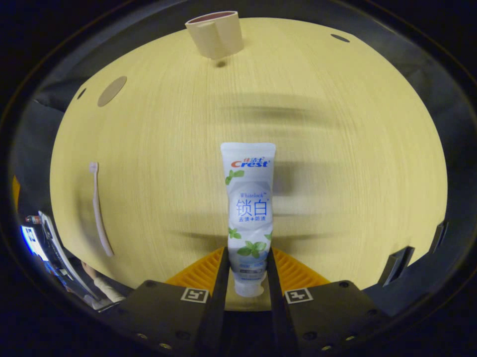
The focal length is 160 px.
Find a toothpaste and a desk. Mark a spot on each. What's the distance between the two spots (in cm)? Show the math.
Toothpaste: pixel (249, 208), depth ~ 11.6 cm
Desk: pixel (351, 148), depth ~ 13.4 cm
Gap in the image plane ~ 12.2 cm
Depth gap = 13.4 - 11.6 = 1.8 cm
Distance = sqrt(gap in the image plane**2 + depth gap**2) = sqrt(12.2**2 + 1.8**2) = 12.3 cm
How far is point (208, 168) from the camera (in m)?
0.148
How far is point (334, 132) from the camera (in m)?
0.136
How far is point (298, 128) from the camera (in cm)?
14.0
